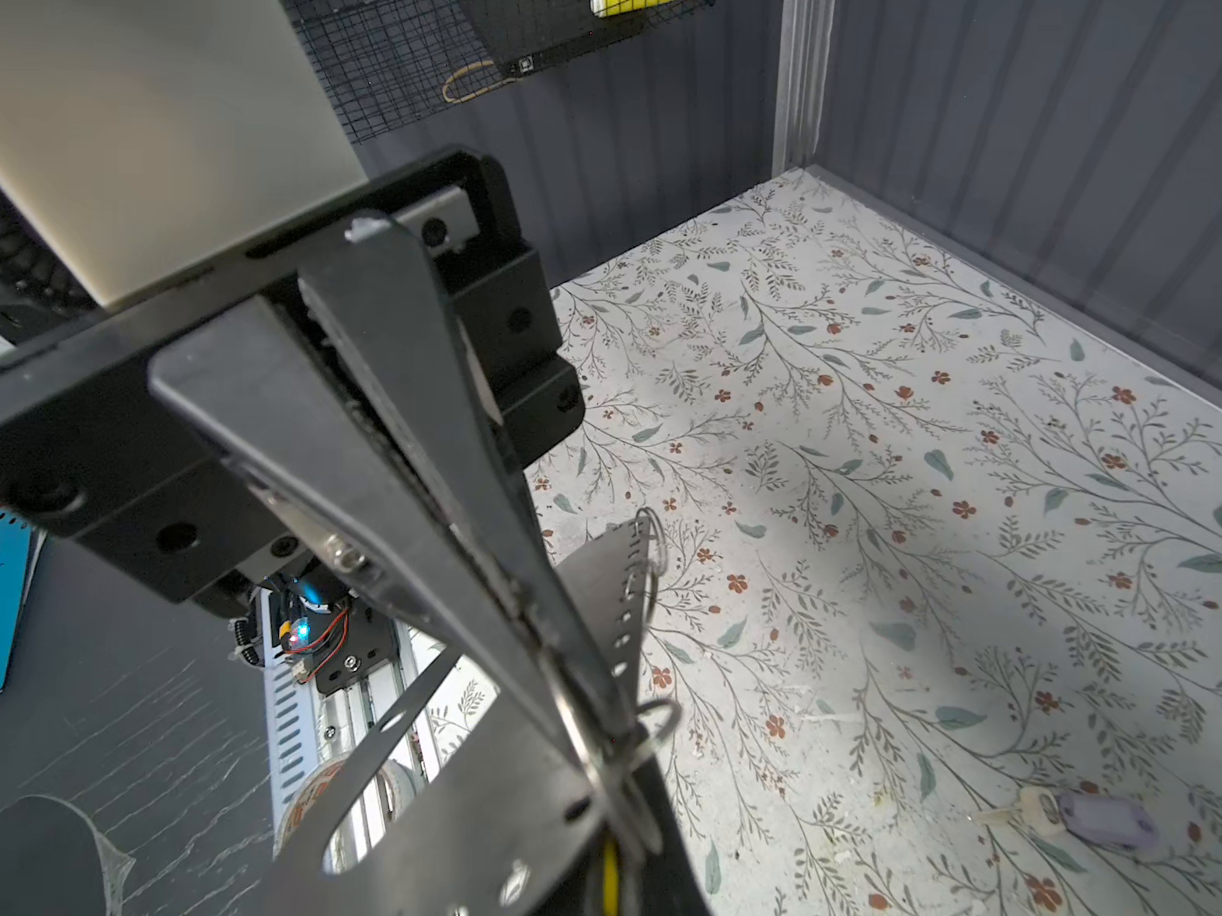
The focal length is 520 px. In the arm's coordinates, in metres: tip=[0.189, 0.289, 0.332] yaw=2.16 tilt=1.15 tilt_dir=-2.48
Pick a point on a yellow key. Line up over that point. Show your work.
Yellow key: pixel (610, 884)
Where the gripper would land: (620, 756)
Error right in the picture: about 0.004 m
Error up in the picture: about -0.019 m
Picture right, in the arm's axes = (cos(yaw), sin(yaw)) = (cos(2.16), sin(2.16)) = (-0.556, 0.831)
Picture up, in the arm's axes = (-sin(yaw), cos(yaw)) = (-0.831, -0.556)
Move = error right * picture right + error up * picture up = 0.004 * (-0.556, 0.831) + (-0.019) * (-0.831, -0.556) = (0.014, 0.014) m
Goal = tip + move = (0.189, 0.289) + (0.014, 0.014) = (0.203, 0.303) m
Distance to move = sqrt(0.014^2 + 0.014^2) = 0.01980 m
Lined up before the move (within 0.02 m)? 0.01980 < 0.02, so yes
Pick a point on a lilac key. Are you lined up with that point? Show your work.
Lilac key: pixel (1105, 820)
Where the gripper would land: (620, 756)
Error right in the picture: about 0.249 m
Error up in the picture: about 0.023 m (as if seen from straight overhead; perspective puts the point's pixel below the landing spot)
Picture right, in the arm's axes = (cos(yaw), sin(yaw)) = (cos(2.16), sin(2.16)) = (-0.556, 0.831)
Picture up, in the arm's axes = (-sin(yaw), cos(yaw)) = (-0.831, -0.556)
Move = error right * picture right + error up * picture up = 0.249 * (-0.556, 0.831) + 0.023 * (-0.831, -0.556) = (-0.158, 0.194) m
Goal = tip + move = (0.189, 0.289) + (-0.158, 0.194) = (0.031, 0.483) m
Distance to move = sqrt((-0.158)^2 + 0.194^2) = 0.250 m
Lined up (within 0.02 m)? 0.250 >= 0.02, so no
